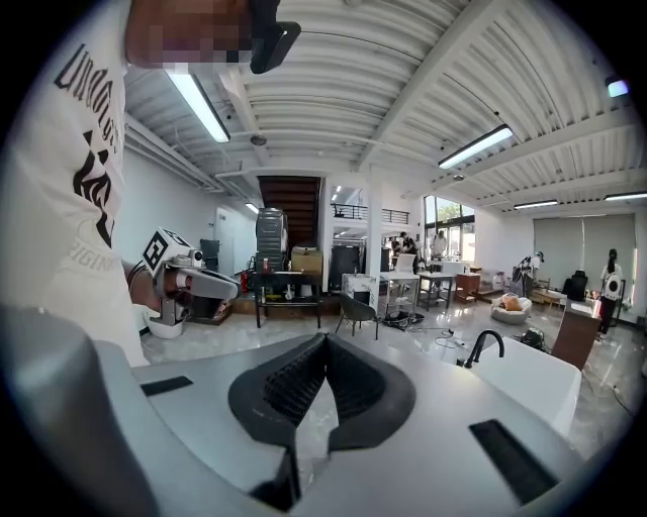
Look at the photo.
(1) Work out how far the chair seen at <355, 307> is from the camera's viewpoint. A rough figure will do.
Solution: Roughly 180 cm.
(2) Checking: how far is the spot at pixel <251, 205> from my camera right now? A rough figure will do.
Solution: 422 cm, roughly.
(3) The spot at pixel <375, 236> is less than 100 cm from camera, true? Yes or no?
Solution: No
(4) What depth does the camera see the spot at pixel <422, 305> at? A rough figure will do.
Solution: I'd say 319 cm.
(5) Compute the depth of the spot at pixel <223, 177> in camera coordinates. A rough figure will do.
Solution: About 245 cm.
